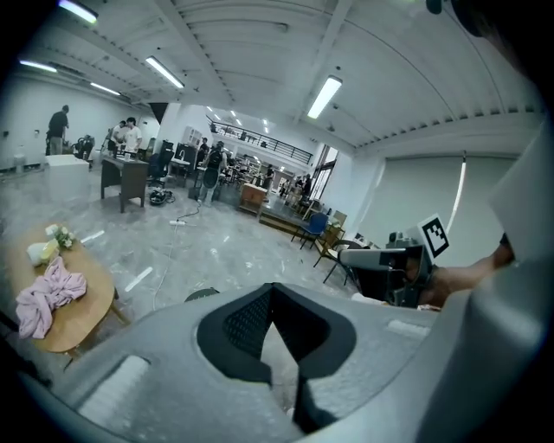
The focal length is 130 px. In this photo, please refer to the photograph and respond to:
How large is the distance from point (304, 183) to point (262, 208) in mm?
2247

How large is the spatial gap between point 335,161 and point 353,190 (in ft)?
6.57

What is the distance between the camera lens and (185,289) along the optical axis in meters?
0.94

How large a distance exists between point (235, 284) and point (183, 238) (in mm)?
966

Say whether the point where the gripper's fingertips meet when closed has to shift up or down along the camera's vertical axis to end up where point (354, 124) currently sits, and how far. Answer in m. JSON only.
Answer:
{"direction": "up", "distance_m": 2.099}

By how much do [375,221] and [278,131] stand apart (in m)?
4.40

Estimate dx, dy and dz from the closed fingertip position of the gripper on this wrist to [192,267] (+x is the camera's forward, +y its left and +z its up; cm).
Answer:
(108.3, 86.1, -45.1)

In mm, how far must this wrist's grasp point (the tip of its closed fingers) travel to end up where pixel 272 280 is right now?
1549

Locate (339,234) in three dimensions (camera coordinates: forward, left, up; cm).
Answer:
(284.7, -151.8, -35.7)

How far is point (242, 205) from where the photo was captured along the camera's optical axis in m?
3.48

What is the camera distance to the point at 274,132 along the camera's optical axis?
441.2 centimetres

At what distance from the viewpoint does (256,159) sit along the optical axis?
473.2 centimetres

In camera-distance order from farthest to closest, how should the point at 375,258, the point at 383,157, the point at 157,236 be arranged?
the point at 383,157 → the point at 157,236 → the point at 375,258

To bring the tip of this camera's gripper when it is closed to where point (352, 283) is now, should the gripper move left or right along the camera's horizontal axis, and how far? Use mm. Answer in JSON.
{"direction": "right", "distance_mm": 1390}

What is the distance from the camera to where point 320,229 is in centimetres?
270.8

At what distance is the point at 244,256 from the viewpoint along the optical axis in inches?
68.95

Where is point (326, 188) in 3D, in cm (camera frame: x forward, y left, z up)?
(458.4, -193.6, 116.7)

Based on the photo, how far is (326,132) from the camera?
10.056 ft

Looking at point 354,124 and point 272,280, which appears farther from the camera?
point 354,124

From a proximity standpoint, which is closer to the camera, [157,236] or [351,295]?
[157,236]

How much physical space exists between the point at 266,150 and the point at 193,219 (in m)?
3.76

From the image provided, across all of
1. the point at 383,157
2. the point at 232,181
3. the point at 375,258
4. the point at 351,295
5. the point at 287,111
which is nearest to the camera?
the point at 375,258

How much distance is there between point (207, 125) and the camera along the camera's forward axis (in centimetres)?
455.2

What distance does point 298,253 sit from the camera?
239.4cm

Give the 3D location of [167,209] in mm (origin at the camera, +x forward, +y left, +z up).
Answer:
(2002, 1951, 179)

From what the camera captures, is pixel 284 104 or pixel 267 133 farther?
pixel 267 133

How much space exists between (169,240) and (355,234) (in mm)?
3457
